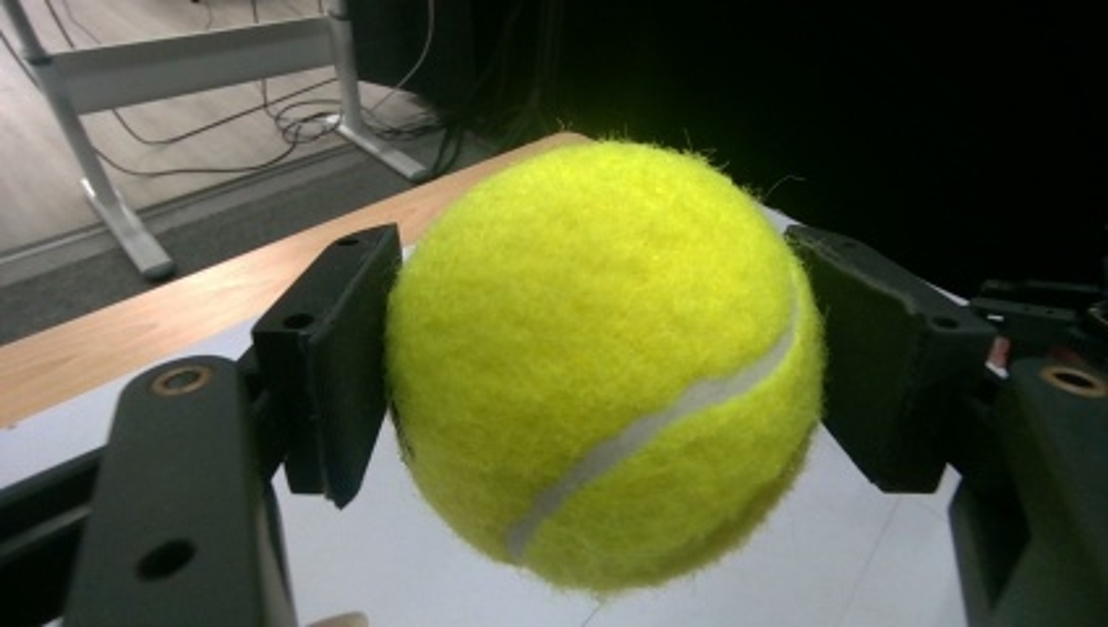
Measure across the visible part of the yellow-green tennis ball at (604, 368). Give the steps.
True size ≈ 5.3 cm
Opposite edges: (534, 157), (673, 573)
Apparent size = sqrt((673 - 534)^2 + (573 - 157)^2) = 439 px
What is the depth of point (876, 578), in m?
0.31
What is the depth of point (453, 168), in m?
1.93
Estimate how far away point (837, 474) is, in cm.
35.5
